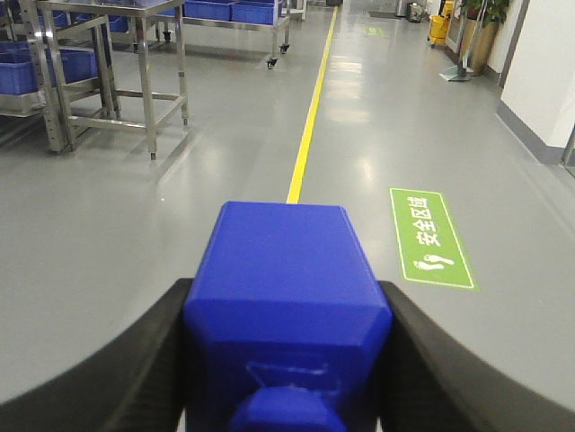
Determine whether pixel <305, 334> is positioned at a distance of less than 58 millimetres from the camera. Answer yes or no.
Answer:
No
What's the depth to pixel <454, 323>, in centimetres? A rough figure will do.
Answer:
About 153 centimetres.
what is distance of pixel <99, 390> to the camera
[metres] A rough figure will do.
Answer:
0.07 metres, roughly.
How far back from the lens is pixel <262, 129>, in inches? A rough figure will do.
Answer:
118 inches or so.
